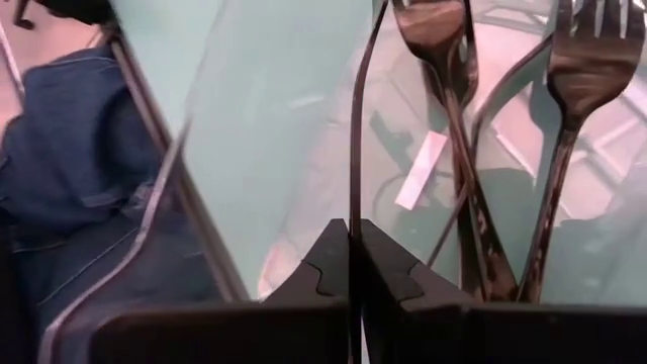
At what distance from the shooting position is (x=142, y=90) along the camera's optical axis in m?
0.273

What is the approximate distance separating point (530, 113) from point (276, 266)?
0.523 feet

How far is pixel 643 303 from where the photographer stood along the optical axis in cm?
12.3

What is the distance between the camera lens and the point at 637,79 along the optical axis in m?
0.127

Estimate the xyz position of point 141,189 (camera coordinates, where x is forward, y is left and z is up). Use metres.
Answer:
(0.290, 0.161, -0.009)

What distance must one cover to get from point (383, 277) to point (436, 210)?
0.102 metres

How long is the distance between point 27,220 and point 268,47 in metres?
0.334

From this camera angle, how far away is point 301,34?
202mm

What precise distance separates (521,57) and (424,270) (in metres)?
0.126

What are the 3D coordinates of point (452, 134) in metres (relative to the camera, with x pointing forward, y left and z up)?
(0.154, -0.062, 0.021)

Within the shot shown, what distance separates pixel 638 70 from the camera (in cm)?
12.7

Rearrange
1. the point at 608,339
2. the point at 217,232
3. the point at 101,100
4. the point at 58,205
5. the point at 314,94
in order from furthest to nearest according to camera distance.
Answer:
the point at 58,205, the point at 101,100, the point at 217,232, the point at 314,94, the point at 608,339

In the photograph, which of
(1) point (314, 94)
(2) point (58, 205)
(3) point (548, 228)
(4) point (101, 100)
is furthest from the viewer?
(2) point (58, 205)

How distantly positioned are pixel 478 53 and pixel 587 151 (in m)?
0.063

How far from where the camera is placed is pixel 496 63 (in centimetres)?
15.0

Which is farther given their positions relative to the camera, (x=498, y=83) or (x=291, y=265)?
(x=291, y=265)

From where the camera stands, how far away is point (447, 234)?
0.514 ft

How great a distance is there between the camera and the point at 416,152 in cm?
16.6

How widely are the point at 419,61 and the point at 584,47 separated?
0.068 metres

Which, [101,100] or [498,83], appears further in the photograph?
[101,100]

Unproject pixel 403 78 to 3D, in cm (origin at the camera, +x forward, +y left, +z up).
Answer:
(17.0, -4.3, 5.3)

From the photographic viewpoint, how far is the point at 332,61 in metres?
0.192

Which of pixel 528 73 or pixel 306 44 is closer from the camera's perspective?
pixel 528 73
